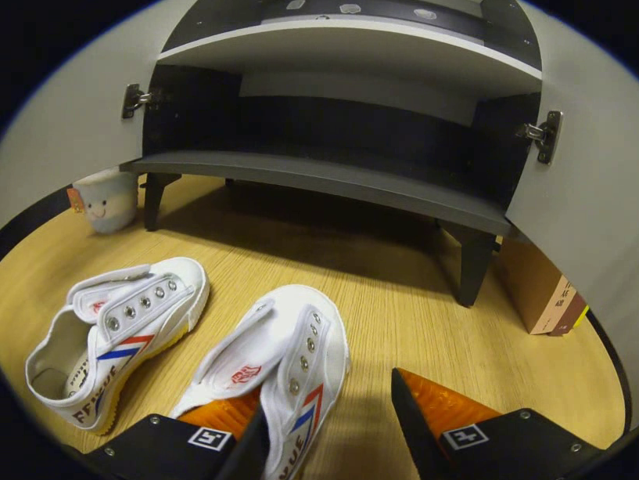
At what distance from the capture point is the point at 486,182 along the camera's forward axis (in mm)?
306

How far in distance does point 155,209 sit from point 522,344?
1.811 feet

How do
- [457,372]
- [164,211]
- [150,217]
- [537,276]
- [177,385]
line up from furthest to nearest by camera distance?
1. [164,211]
2. [150,217]
3. [537,276]
4. [457,372]
5. [177,385]

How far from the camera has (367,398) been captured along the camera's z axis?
160mm

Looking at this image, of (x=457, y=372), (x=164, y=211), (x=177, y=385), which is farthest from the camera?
(x=164, y=211)

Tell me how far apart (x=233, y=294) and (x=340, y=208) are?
302 millimetres

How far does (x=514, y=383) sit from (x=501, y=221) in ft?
0.65

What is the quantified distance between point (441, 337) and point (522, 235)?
5.83 inches

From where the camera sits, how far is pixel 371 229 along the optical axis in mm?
420

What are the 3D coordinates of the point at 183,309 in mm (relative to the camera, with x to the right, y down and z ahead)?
(-116, 63, 180)

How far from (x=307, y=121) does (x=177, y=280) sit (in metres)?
0.40

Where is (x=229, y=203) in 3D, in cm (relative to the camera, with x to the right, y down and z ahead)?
(-17.0, -7.9, 44.5)

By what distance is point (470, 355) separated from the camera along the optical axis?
0.655ft

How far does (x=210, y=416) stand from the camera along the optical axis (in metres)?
0.07

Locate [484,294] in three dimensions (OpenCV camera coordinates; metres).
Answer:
(0.238, 0.085, 0.295)

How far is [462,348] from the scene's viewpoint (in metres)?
0.21

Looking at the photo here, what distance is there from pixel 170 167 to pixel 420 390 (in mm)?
322

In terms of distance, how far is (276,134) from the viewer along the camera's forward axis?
46.6cm

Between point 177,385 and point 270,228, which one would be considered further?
point 270,228

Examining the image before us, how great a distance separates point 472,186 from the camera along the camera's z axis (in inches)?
11.87

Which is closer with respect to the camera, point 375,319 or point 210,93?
point 375,319

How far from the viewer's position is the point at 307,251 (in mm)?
336

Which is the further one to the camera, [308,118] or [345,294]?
[308,118]
